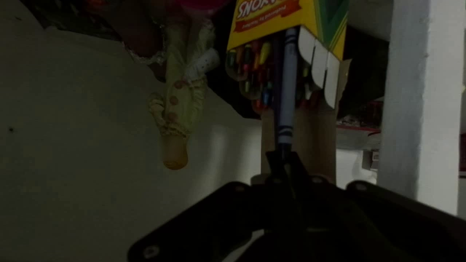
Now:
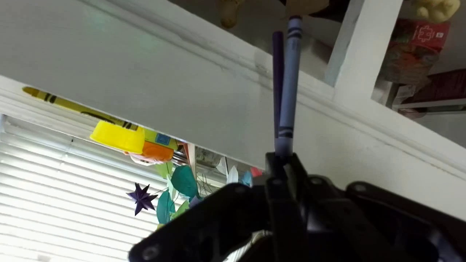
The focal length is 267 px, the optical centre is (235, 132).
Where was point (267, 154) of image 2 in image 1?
on the gripper
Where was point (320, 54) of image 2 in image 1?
hidden
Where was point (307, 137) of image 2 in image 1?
out of view
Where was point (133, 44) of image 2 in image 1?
out of view
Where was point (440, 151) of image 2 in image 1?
out of view
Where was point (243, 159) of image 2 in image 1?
out of view
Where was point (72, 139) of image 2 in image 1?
out of view
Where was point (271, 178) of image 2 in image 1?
on the gripper
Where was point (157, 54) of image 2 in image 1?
out of view
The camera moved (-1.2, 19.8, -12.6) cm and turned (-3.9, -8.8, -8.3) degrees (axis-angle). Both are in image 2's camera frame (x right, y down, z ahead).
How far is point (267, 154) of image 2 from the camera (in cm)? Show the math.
Same point in image 1: it moves with the camera, so can't triangulate
Depth by eye ≈ 16.9 cm
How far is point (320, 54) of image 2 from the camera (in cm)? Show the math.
Same point in image 1: hidden, so can't triangulate
Depth by eye ≈ 75.5 cm
